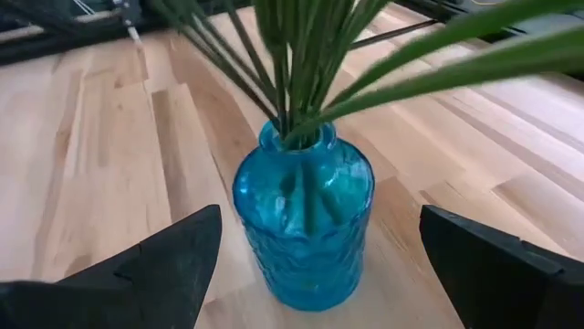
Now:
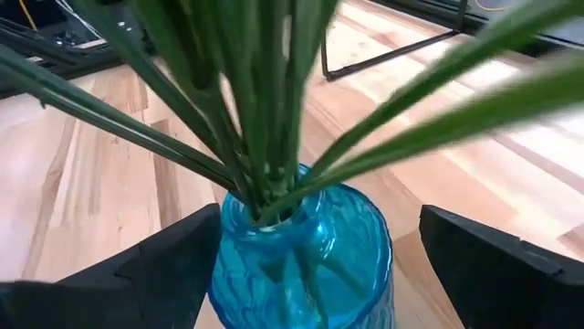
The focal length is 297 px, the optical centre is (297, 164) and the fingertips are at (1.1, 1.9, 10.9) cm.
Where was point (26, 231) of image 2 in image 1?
[42, 185]
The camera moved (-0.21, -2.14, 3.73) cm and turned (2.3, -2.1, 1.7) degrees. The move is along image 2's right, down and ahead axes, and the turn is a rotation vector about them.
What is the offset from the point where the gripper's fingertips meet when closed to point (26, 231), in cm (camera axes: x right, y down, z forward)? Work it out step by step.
Match in image 1: (42, 185)
Lens distortion: small
With the camera's turn undone = (42, 185) rotated by (-2.3, 2.1, -1.7) degrees = (60, 203)
Disparity in x = 60 - 26 = 34 px
Pixels from centre = 60 - 297 = -237 px
Depth = (focal length * move right - pixels from centre * move ahead) / disparity = (297 * (-0.21) - (-237) * 3.73) / 34 = (-62.37 - (-884.01)) / 34 = 821.64 / 34 = 24.2 cm
Right of the camera ~ -22.4 cm
Down from the camera ~ 5.5 cm
Offset = (right, down, depth) - fingertips = (-22.4, 5.5, 24.2) - (1.1, 1.9, 10.9) = (-23.5, 3.6, 13.3) cm
Is that point where the fingertips would close? no
